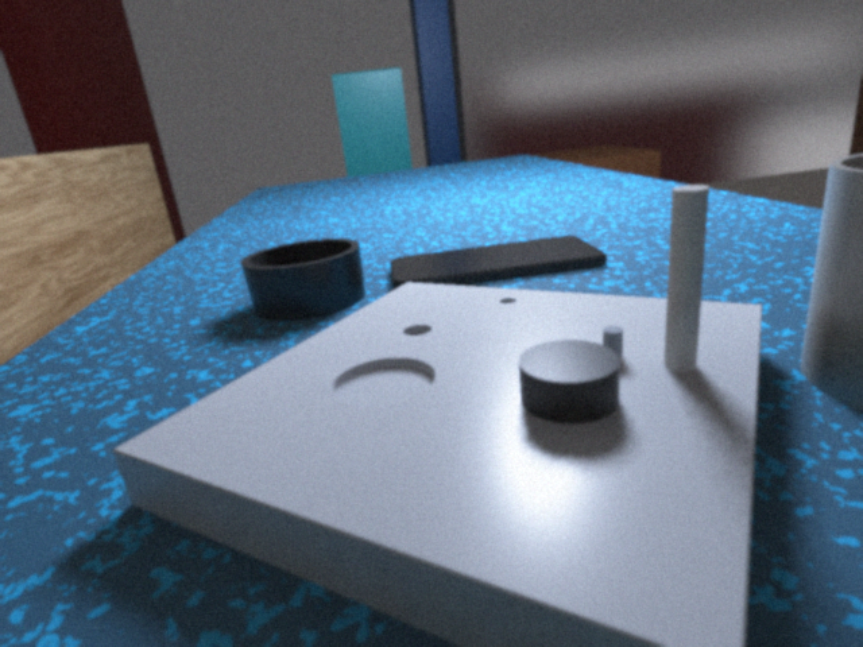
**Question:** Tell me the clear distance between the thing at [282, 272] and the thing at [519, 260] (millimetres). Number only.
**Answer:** 18

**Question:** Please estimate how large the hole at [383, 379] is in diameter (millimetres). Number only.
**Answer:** 37

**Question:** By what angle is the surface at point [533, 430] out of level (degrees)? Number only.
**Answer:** 0

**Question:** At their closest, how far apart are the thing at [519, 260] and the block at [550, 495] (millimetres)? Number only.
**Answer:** 46

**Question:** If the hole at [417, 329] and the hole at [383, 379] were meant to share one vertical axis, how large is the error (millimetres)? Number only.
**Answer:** 46

